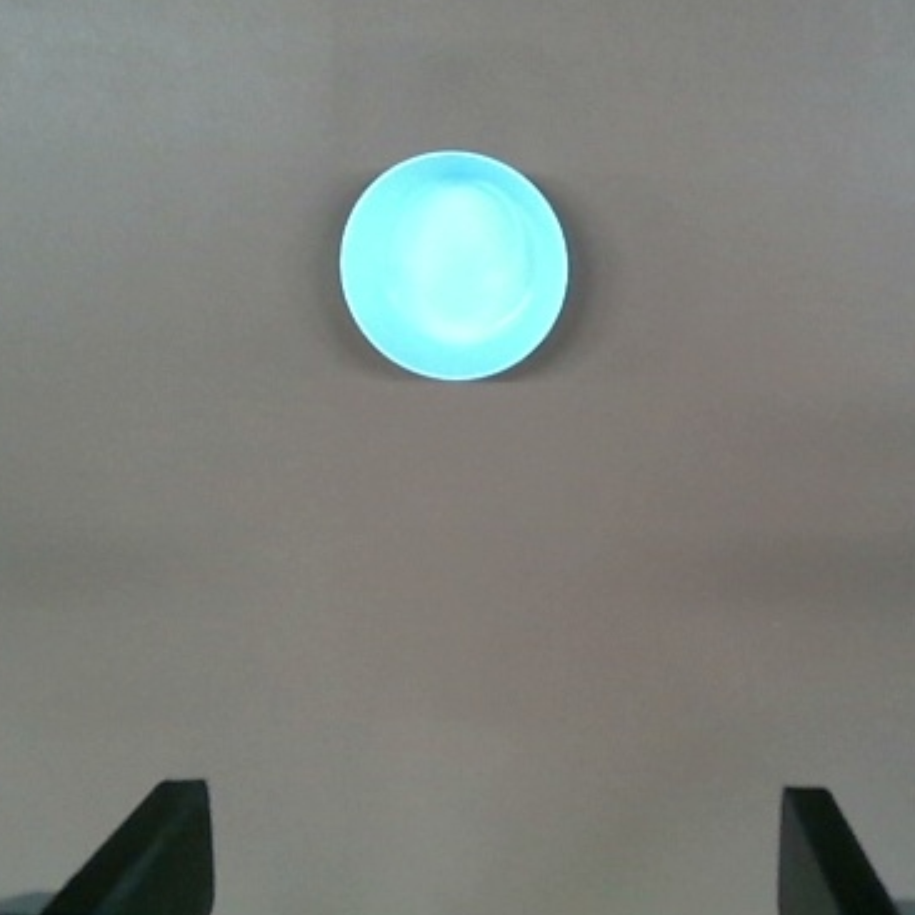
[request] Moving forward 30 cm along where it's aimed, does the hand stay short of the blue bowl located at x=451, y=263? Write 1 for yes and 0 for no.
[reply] 1
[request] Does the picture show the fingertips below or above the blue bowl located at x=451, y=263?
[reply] The fingertips appear below the blue bowl located at x=451, y=263 in the picture.
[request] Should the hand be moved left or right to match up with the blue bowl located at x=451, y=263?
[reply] Should be left.
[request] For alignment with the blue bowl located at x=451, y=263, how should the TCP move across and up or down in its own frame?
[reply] It's 5.2 cm to the left and 12.4 cm up in the gripper's frame.
